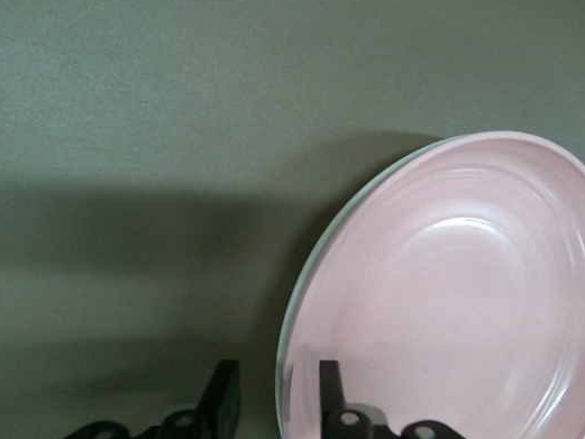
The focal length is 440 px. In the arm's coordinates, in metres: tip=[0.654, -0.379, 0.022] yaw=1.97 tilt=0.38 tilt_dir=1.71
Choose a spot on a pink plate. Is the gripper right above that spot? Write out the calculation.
Pink plate: at (463, 290)
Where the gripper would land: (272, 377)
Offset right in the image ≈ 0.104 m
Offset up in the image ≈ 0.017 m
Image right, in the arm's axes = (cos(yaw), sin(yaw)) = (cos(1.97), sin(1.97)) = (-0.389, 0.921)
Image up, in the arm's axes = (-sin(yaw), cos(yaw)) = (-0.921, -0.389)
Move = offset right * image right + offset up * image up = 0.104 * (-0.389, 0.921) + 0.017 * (-0.921, -0.389) = (-0.056, 0.089) m
New position = tip + move = (0.654, -0.379) + (-0.056, 0.089) = (0.598, -0.290) m
Distance to move = sqrt((-0.056)^2 + 0.089^2) = 0.105 m
Lined up (within 0.02 m)? 0.105 >= 0.02, so no
